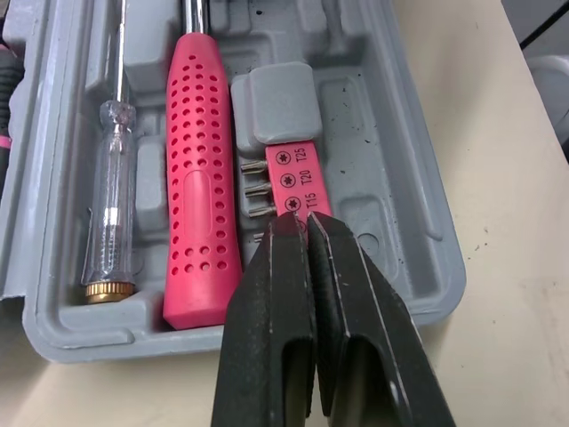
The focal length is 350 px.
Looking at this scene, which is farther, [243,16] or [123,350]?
[243,16]

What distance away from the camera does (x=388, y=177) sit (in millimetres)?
121

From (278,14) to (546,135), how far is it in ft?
0.38

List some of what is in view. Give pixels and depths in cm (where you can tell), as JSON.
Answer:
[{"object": "pink bit holder", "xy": [297, 174], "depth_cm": 11.2}, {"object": "pink-handled screwdriver", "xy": [200, 178], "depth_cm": 11.1}, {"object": "clear tester screwdriver", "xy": [111, 205]}]

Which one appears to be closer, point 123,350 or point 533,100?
point 123,350

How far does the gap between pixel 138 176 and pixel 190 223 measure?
33mm

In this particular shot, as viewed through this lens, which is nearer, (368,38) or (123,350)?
(123,350)

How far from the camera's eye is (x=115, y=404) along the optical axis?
109 millimetres

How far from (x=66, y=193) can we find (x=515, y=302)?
14.7 centimetres

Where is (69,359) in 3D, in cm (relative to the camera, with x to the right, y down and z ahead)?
(-5.6, 3.8, 9.0)

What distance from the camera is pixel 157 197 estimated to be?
11.6 centimetres

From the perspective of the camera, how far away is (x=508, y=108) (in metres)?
0.14

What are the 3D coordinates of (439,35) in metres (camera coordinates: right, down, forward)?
(0.066, -0.077, 0.149)

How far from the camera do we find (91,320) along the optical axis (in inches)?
3.73

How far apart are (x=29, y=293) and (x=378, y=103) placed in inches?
4.93

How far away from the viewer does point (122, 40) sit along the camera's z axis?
13.2cm

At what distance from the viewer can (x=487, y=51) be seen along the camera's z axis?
146mm

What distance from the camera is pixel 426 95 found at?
0.455ft
